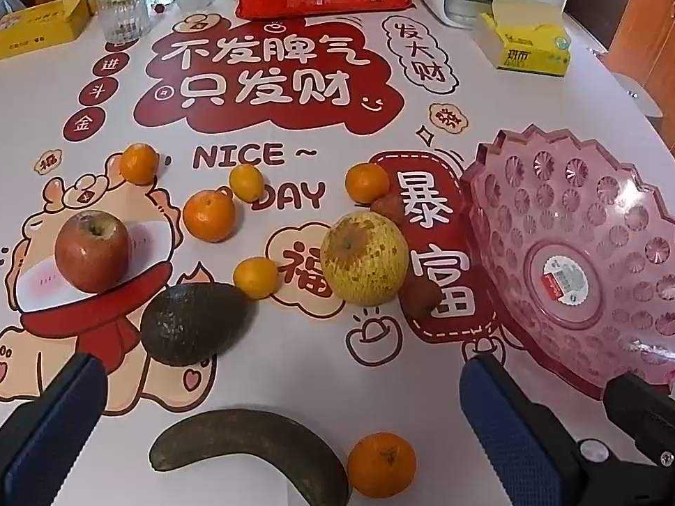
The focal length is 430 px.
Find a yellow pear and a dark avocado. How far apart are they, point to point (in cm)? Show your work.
Yellow pear: at (365, 258), depth ≈ 29.3 cm
Dark avocado: at (194, 323), depth ≈ 27.8 cm
Difference across the image ≈ 12.3 cm
Depth difference = 29.3 - 27.8 = 1.5 cm
Straight-line distance = sqrt(difference across the image^2 + depth difference^2) = sqrt(12.3^2 + 1.5^2) = 12.4 cm
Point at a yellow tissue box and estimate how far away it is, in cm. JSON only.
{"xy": [526, 44], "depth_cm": 49.6}
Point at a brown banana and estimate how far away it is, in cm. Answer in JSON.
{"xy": [254, 451], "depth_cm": 24.8}
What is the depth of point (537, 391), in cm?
28.1
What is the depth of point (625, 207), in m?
0.334
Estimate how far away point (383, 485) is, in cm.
22.7
